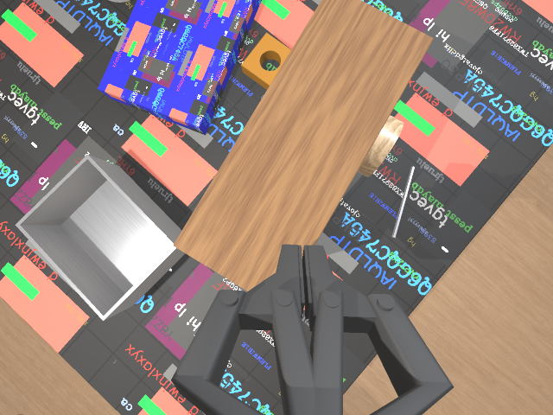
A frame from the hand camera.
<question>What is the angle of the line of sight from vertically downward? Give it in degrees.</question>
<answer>4°</answer>
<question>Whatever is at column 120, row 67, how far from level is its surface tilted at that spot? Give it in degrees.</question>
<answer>0°</answer>
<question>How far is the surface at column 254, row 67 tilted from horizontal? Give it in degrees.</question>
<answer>1°</answer>
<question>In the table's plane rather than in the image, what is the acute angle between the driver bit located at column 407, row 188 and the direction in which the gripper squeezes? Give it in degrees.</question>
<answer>75°</answer>
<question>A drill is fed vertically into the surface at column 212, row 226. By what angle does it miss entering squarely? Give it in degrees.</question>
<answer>0°</answer>
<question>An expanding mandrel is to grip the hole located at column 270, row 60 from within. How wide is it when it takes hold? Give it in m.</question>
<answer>0.023 m</answer>
